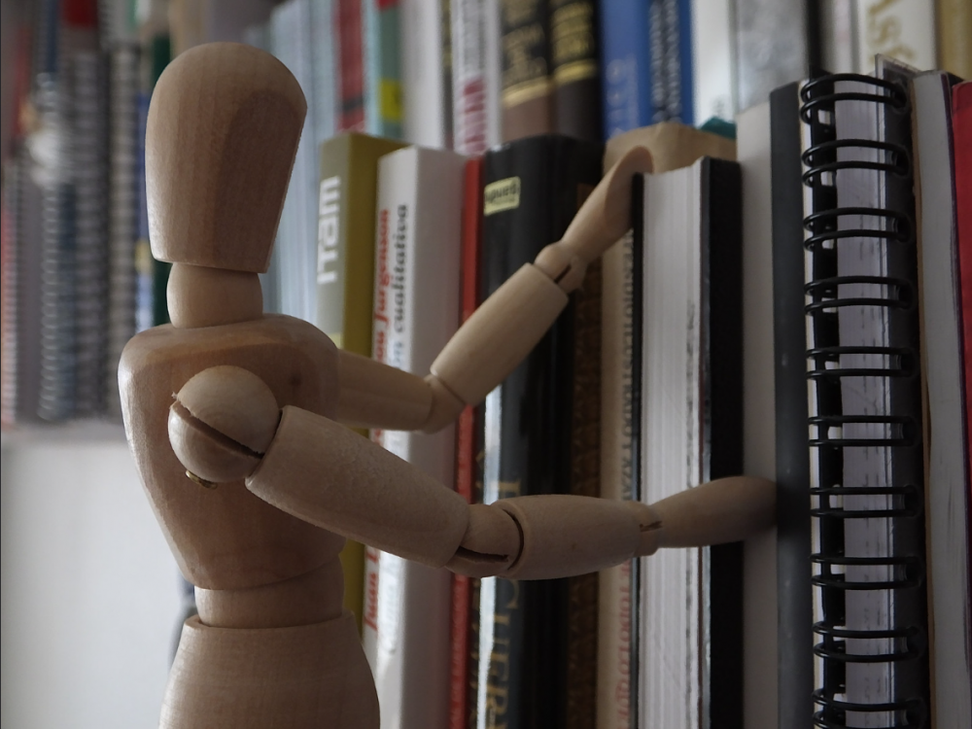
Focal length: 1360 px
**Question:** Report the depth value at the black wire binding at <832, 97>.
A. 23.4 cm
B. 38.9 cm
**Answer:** B.

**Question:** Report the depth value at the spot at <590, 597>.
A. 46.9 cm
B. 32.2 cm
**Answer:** A.

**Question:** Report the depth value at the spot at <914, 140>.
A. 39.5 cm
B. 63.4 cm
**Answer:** A.

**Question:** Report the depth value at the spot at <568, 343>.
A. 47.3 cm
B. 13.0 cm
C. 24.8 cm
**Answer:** A.

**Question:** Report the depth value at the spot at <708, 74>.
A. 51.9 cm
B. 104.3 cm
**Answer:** A.

